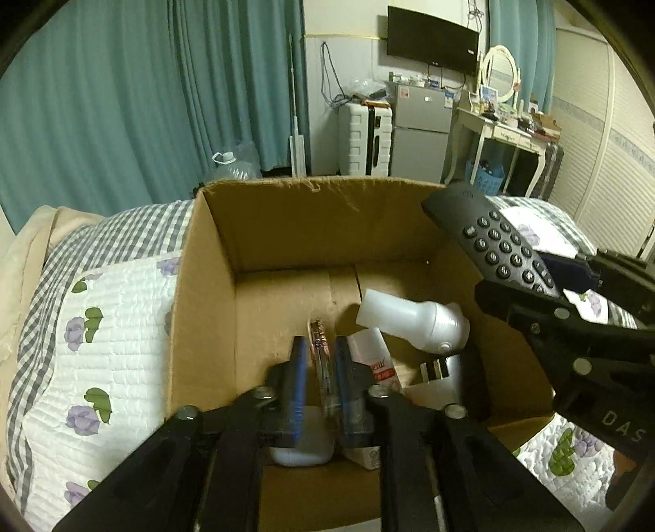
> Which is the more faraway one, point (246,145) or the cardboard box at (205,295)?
point (246,145)
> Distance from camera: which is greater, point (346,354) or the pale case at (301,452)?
the pale case at (301,452)
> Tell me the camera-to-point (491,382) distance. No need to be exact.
about 16 cm
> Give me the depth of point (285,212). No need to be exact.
about 17 cm
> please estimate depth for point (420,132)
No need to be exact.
about 131 cm
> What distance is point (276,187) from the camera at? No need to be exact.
about 15 cm
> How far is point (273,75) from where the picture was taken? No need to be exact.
about 137 cm
